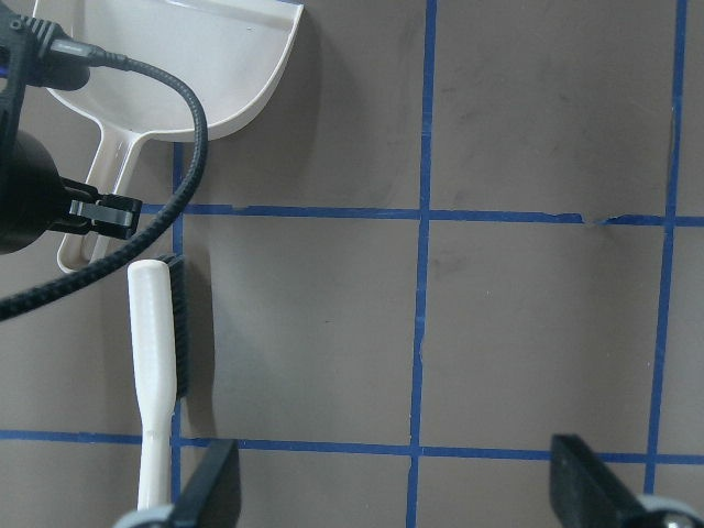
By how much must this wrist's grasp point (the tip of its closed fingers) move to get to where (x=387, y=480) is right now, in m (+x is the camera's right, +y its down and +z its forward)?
(0.019, 0.164, 0.359)

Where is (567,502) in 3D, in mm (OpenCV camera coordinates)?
(55, 64, 134)

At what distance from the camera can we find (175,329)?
0.497m

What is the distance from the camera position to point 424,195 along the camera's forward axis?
0.497 m

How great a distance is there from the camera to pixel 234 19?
1.607 feet

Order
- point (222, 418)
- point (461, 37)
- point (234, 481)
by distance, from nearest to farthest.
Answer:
point (234, 481), point (461, 37), point (222, 418)

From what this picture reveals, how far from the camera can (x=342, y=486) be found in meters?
0.520

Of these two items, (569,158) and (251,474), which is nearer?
(569,158)

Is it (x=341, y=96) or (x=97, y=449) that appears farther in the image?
(x=97, y=449)

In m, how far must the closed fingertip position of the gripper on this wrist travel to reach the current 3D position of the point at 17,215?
0.235

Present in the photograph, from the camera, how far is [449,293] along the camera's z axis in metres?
0.503

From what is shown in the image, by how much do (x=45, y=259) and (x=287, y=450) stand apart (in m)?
0.314

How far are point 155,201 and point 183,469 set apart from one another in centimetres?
27.6

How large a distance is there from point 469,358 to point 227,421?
25.4cm

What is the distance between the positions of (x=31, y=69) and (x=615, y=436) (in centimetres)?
56.7

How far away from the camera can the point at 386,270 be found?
0.504 m

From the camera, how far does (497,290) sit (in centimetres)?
50.2

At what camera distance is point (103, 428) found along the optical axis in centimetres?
52.4

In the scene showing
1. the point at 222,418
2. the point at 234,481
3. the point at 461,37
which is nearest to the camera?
the point at 234,481

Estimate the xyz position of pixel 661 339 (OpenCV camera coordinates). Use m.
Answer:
(0.299, 0.078, 0.500)

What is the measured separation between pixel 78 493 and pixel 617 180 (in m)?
0.633

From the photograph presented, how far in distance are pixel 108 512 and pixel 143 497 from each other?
0.121m

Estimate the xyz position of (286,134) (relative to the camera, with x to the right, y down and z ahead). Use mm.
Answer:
(-71, -123, 498)

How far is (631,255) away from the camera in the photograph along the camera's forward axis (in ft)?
1.624

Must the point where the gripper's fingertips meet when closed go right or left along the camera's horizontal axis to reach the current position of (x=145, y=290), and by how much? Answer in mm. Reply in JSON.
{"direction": "left", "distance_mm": 202}

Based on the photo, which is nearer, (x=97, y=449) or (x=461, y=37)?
(x=461, y=37)

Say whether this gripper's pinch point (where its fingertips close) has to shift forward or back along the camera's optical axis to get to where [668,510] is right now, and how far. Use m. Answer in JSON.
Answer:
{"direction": "back", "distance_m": 0.055}
